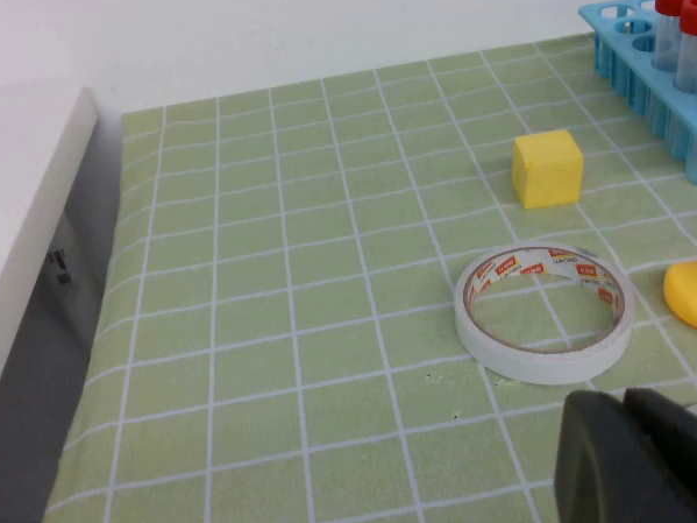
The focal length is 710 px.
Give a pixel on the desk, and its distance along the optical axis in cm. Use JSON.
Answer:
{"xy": [298, 325], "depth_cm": 43.8}

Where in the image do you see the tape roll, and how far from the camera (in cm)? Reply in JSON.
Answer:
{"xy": [541, 353], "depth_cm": 37.1}

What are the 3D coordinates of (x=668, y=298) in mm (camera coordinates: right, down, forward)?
(181, 21, 404)

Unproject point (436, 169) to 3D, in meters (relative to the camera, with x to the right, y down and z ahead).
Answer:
(0.069, -0.072, 0.552)

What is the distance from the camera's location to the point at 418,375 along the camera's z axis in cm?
39.5

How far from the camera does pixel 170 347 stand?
0.438 metres

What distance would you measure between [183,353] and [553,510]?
0.753 feet

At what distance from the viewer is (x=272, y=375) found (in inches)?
16.12

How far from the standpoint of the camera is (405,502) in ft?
1.109

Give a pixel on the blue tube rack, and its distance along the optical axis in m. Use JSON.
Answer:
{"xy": [635, 79], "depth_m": 0.561}

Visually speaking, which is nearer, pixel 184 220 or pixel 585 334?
pixel 585 334

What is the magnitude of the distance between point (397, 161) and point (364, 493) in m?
0.298

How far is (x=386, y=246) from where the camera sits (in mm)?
487

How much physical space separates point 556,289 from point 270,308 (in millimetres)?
179

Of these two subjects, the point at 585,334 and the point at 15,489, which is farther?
the point at 15,489

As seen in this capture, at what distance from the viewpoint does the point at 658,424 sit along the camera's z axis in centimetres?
9.9

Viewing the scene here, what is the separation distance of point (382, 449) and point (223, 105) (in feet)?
1.402

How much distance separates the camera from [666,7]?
48.3 cm

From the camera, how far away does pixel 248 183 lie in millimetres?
573

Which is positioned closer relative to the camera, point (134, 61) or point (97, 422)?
point (97, 422)
